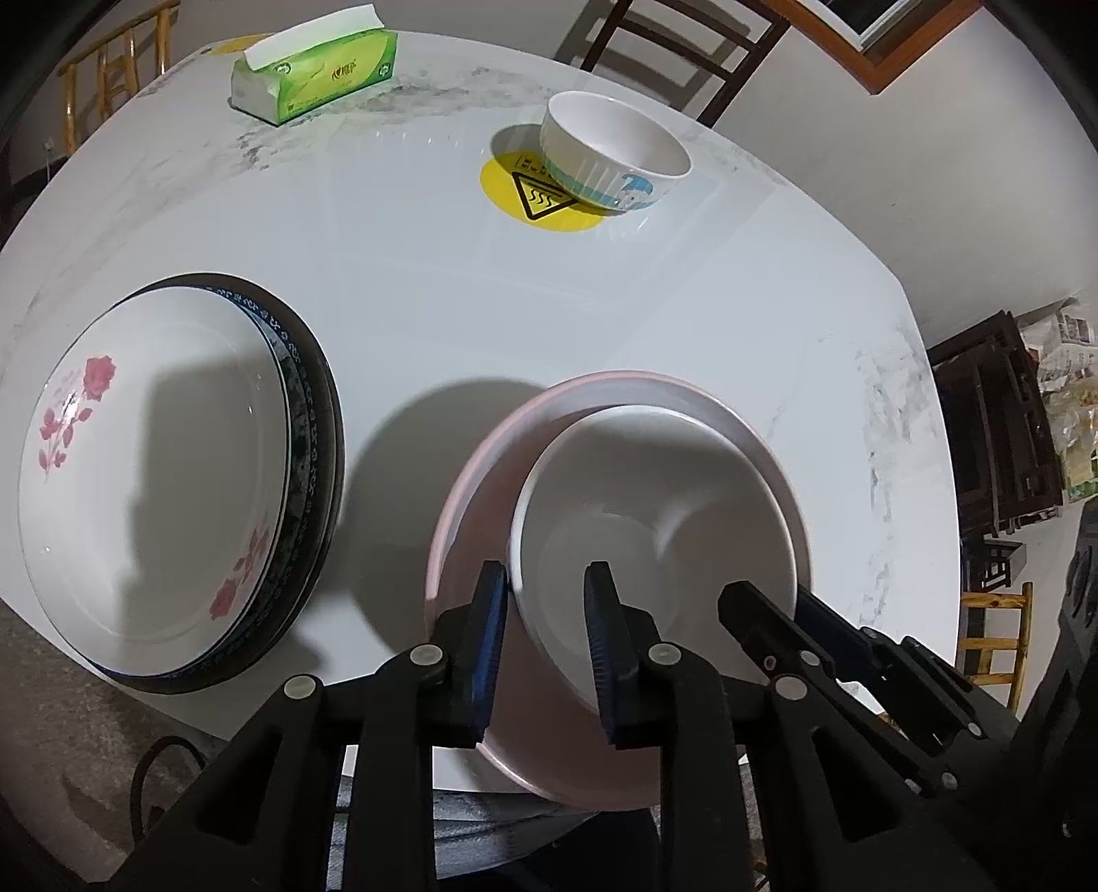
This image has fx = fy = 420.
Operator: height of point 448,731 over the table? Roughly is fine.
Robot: 12 centimetres.
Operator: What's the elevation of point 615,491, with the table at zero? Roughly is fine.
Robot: 5 centimetres.
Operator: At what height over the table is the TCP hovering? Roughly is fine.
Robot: 6 centimetres.
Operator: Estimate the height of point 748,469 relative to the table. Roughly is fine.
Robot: 8 centimetres.
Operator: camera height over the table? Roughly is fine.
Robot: 19 centimetres.
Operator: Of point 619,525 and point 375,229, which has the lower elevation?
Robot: Point 375,229.
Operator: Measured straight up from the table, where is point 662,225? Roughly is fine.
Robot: 0 centimetres.
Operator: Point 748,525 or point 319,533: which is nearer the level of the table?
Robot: Point 319,533.
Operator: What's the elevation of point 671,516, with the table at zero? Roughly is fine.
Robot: 4 centimetres.
